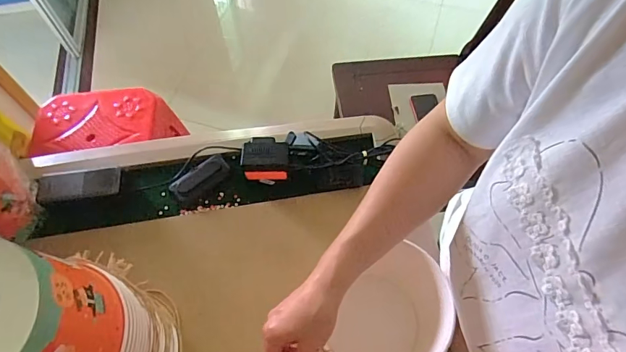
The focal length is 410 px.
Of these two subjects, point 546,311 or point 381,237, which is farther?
point 381,237

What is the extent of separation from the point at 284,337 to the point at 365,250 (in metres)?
0.12

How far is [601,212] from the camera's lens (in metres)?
0.26

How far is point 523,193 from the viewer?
1.013ft

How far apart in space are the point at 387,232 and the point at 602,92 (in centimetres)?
22.2

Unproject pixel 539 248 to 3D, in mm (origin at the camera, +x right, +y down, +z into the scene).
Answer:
(164, 52, 302)

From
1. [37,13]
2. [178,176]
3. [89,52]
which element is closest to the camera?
[178,176]

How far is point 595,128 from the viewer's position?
256 millimetres

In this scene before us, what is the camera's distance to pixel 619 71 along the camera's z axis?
0.25 meters

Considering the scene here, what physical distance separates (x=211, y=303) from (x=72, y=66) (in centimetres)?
190.0

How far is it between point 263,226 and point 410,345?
28.1 centimetres

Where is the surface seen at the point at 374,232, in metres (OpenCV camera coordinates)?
(0.061, 0.057, 0.413)

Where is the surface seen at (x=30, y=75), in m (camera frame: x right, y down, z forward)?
(-1.357, -0.480, 1.977)

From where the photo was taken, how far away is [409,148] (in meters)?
0.42

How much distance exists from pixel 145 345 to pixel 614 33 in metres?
0.51

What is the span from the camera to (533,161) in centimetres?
30.3

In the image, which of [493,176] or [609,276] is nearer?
[609,276]

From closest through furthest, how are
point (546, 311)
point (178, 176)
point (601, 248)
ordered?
point (601, 248), point (546, 311), point (178, 176)

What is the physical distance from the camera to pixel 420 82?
1219 mm

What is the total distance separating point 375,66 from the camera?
1.23 meters

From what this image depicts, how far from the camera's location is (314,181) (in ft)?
2.23

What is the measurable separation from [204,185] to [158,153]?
11.3 centimetres

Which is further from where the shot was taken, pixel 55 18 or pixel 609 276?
pixel 55 18
